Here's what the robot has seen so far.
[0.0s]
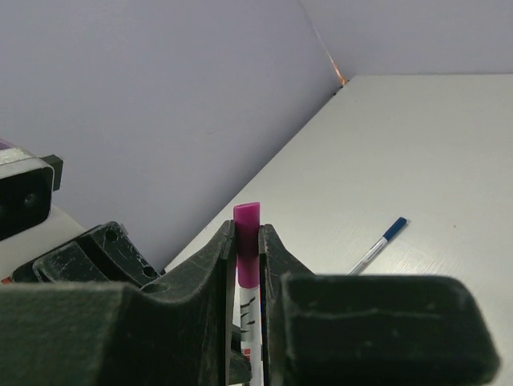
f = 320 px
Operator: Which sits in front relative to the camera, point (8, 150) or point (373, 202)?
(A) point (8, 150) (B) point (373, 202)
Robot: A
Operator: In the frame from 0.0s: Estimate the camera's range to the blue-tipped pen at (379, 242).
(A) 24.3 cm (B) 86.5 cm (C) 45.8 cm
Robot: C
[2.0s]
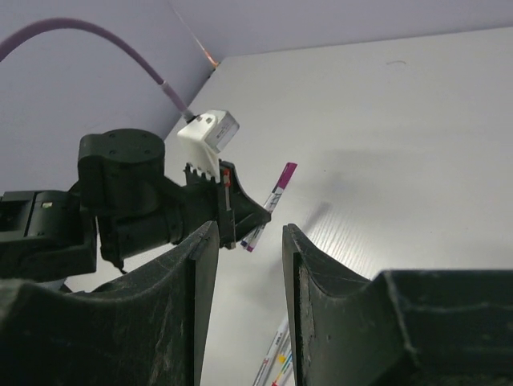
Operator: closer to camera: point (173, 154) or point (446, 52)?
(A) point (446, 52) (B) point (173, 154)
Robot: A
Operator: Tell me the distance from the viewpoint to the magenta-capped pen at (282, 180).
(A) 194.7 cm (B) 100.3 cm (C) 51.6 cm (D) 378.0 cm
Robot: C
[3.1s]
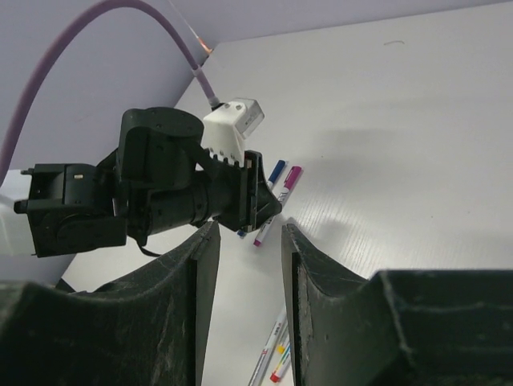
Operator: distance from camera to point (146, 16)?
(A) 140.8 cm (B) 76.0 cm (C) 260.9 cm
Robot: B
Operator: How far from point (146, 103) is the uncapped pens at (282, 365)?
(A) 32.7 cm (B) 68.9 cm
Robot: B
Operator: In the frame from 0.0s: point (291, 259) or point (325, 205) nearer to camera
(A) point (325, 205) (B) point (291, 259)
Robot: B
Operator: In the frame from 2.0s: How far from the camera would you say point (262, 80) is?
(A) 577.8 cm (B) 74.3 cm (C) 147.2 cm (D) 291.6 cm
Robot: B
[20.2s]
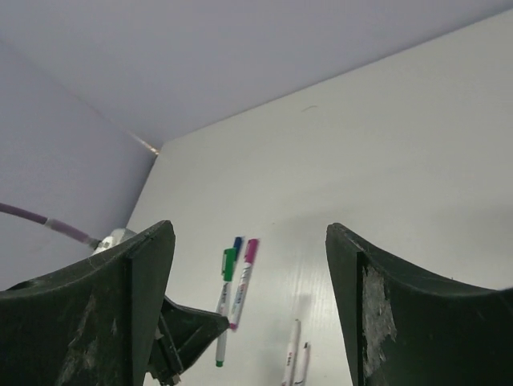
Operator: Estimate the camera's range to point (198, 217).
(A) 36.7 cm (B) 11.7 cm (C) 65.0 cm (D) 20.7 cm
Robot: C
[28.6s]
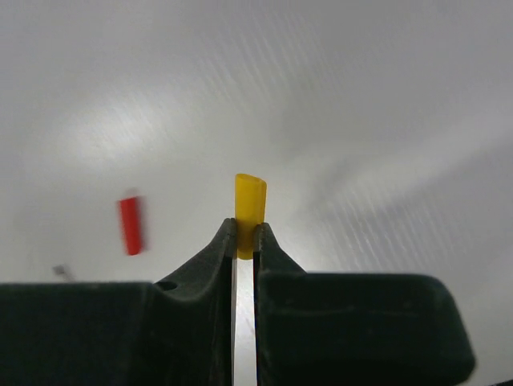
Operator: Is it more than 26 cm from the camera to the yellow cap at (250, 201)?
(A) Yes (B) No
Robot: B
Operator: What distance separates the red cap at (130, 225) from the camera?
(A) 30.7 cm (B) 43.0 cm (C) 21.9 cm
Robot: C
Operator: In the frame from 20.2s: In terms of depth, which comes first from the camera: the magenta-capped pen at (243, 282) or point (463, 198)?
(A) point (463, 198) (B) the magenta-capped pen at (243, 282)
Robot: A
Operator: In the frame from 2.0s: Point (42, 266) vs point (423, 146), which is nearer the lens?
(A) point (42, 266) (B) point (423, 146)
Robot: A
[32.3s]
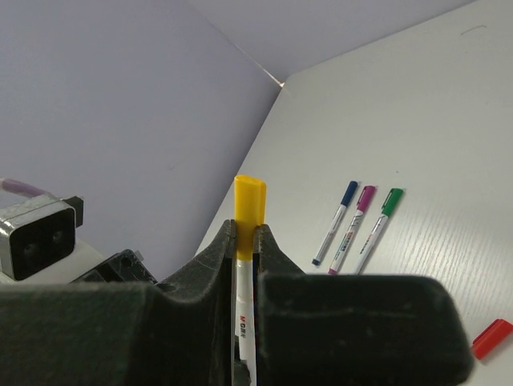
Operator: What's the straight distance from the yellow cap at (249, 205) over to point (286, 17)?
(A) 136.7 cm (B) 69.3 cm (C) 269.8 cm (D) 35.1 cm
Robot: B
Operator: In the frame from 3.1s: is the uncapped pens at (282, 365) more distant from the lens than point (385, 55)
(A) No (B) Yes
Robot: A
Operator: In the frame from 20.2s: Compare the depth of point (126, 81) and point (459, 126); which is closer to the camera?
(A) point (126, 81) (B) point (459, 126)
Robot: B
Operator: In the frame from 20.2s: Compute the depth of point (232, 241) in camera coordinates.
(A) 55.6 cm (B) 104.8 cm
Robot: A
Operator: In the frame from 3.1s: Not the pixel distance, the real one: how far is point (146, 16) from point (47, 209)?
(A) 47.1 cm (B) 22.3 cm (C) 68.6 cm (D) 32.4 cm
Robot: C
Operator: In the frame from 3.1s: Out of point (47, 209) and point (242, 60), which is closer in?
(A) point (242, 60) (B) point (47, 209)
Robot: B
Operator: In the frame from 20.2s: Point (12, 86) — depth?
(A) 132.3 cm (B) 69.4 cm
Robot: B
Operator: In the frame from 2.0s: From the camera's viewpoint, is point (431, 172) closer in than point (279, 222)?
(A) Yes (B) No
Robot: A
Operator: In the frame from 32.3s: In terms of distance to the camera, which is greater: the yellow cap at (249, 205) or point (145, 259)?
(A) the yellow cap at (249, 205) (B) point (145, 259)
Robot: B
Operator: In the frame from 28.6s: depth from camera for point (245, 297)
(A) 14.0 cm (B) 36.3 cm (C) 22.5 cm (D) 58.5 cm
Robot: C
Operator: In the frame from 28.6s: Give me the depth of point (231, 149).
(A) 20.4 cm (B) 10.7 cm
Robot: A
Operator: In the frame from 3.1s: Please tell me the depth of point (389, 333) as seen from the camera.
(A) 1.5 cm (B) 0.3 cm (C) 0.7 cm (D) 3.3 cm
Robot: D
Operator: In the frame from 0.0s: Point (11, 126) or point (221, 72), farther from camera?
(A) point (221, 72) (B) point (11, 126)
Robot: A
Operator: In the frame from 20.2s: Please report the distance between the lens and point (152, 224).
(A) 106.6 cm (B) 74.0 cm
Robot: B
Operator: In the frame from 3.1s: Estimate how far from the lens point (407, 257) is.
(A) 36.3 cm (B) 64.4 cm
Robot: A
